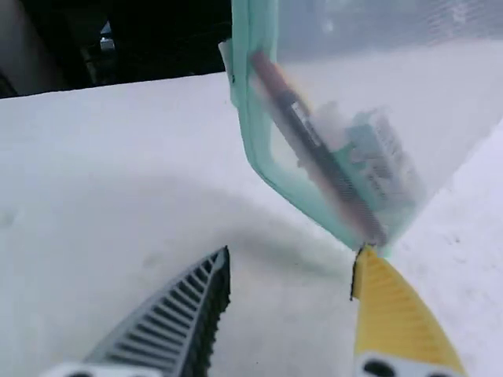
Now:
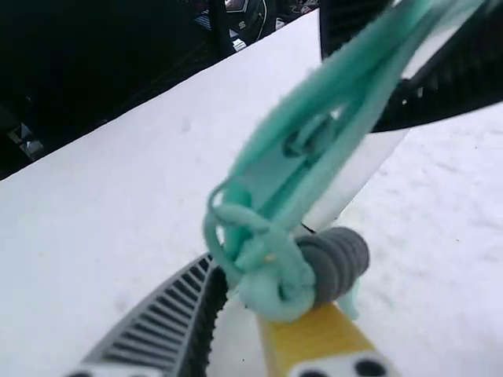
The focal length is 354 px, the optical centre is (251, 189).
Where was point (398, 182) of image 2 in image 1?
[464, 249]
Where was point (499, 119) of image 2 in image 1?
out of view
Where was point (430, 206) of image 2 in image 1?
[489, 287]
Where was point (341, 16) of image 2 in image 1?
moved
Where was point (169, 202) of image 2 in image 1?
[223, 174]
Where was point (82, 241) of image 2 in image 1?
[128, 178]
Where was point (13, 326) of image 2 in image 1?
[35, 232]
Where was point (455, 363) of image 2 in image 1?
out of view
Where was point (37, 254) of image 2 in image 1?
[80, 172]
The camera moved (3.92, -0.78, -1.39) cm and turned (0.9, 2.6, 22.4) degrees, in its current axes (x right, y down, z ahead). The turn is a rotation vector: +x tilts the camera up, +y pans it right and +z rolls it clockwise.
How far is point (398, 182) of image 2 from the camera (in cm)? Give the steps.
Same point in image 1: (464, 249)
Lens distortion: small
Without the rotation = (464, 249) rotated by (-0.9, -2.6, -22.4) degrees = (451, 172)
Disparity in x = 451 - 398 = 53 px
Pixels from centre = 451 - 251 = 200 px
Depth = (focal length * move right - pixels from centre * move ahead) / disparity = (354 * 3.92 - 200 * (-1.39)) / 53 = (1387.68 - (-278)) / 53 = 1665.68 / 53 = 31.4 cm
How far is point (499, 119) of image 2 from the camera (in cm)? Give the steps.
Same point in image 1: out of view, so can't triangulate
Depth ~ 34.1 cm
